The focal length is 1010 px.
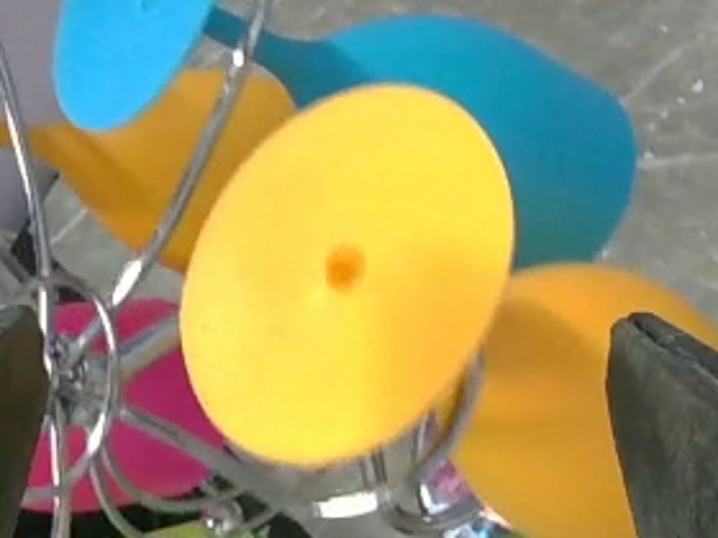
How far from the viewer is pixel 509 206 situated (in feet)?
0.561

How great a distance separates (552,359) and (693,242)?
0.958 ft

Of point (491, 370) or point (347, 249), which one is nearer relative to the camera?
point (347, 249)

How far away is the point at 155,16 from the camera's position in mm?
243

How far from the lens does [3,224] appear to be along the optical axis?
0.814 meters

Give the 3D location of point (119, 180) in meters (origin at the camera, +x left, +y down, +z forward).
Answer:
(0.080, -0.030, 0.337)

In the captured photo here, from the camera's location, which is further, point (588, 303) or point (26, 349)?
point (588, 303)

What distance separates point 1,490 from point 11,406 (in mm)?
11

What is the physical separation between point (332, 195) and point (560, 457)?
0.291 ft

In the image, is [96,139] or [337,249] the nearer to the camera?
[337,249]

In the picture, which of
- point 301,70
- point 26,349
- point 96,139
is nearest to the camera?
point 26,349

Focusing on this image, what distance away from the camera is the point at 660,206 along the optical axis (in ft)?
1.666

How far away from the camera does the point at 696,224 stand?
496mm

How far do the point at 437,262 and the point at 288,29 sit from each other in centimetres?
52.8

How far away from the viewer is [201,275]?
208 mm

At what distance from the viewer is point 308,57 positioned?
0.280 metres

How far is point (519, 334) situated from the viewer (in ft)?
0.759

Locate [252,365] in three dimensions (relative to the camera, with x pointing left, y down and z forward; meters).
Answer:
(0.020, 0.018, 0.193)

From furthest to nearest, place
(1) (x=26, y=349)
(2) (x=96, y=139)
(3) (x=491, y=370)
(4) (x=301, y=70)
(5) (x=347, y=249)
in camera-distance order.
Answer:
(2) (x=96, y=139) > (4) (x=301, y=70) > (3) (x=491, y=370) > (5) (x=347, y=249) > (1) (x=26, y=349)

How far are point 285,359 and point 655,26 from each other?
1.335 ft

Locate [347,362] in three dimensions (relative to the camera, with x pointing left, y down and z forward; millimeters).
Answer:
(2, 16, 182)

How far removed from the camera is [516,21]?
0.577 meters
